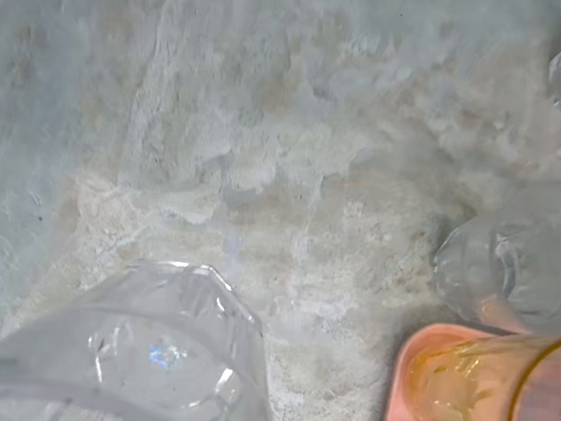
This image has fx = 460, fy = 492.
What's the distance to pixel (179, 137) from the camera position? About 339 mm
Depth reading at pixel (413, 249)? About 345 mm
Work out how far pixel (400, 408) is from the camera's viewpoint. About 317 mm
